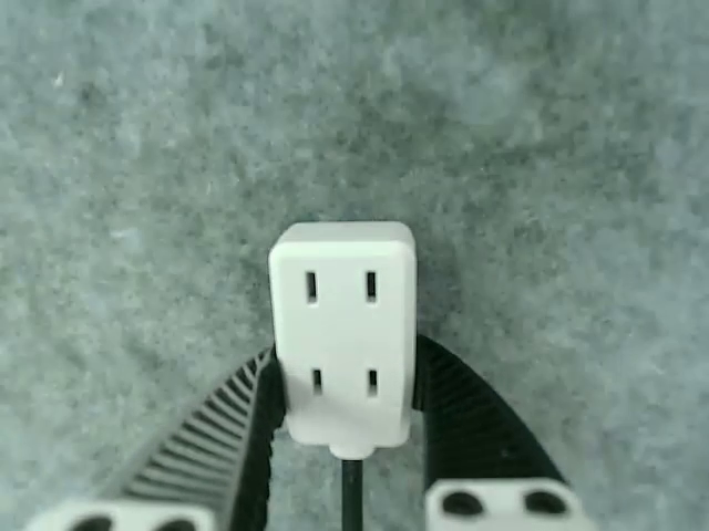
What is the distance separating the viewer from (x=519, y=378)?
0.132 metres

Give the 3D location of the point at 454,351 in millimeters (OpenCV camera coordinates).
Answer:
(28, 23, 130)

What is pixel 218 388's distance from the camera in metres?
0.102

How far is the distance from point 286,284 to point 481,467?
4.7cm

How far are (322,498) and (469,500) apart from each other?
0.247ft

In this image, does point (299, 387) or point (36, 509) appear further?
point (36, 509)

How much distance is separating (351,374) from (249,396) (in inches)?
0.83

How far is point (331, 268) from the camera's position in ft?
0.319

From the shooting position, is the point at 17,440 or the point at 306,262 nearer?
the point at 306,262

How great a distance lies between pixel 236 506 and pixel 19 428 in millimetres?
99

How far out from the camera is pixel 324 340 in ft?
0.338

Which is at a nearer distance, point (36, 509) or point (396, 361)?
point (396, 361)

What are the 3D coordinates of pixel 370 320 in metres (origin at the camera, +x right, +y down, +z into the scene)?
(0.005, 0.012, 0.100)

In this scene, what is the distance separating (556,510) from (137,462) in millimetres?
66

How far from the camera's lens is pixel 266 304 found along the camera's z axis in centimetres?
12.6

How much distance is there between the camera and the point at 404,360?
103mm

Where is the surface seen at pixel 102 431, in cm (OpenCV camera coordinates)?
(-6.7, 4.7, 14.0)

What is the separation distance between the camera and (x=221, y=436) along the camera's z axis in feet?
0.293

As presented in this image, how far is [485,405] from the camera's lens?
0.319ft

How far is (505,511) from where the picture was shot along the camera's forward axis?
0.071m
